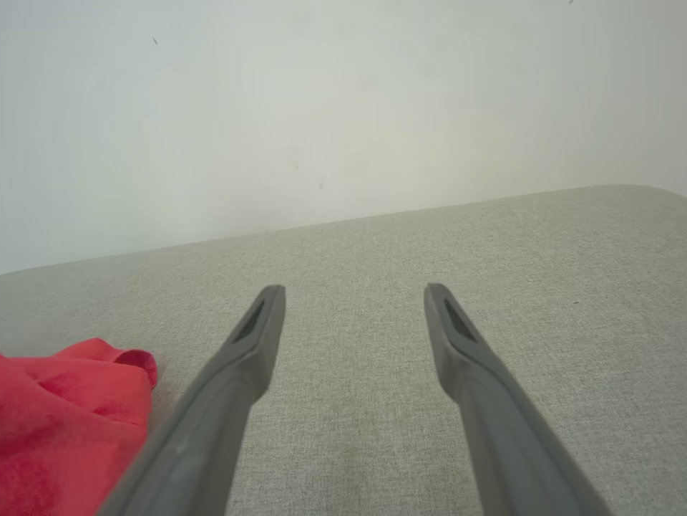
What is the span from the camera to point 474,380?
0.076m

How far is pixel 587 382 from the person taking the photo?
187 mm

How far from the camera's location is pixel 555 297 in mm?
244

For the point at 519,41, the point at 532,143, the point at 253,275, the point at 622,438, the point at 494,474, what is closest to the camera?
the point at 494,474

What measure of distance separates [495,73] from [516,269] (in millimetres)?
324

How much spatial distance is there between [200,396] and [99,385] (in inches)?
6.21

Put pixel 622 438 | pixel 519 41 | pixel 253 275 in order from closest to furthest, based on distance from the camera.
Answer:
pixel 622 438, pixel 253 275, pixel 519 41

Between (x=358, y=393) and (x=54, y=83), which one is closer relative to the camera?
(x=358, y=393)

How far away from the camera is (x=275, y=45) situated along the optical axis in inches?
18.48

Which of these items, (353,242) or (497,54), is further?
(497,54)

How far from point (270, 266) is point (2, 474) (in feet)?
0.748

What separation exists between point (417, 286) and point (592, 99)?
422 mm

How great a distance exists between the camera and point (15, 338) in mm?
331

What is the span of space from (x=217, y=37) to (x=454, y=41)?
0.315m

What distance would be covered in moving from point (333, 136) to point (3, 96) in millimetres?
508

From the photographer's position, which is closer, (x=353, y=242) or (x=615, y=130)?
(x=353, y=242)

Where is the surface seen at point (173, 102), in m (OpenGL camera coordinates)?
(-0.247, 0.225, -0.519)

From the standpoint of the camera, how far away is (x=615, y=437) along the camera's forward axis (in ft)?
0.530

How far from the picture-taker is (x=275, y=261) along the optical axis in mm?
362

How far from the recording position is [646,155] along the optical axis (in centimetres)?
49.2

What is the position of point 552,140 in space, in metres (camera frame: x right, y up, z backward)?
(0.309, 0.175, -0.495)

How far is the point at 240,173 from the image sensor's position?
1.856ft

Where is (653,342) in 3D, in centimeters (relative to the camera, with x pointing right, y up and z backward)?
(19.1, -5.2, -19.9)
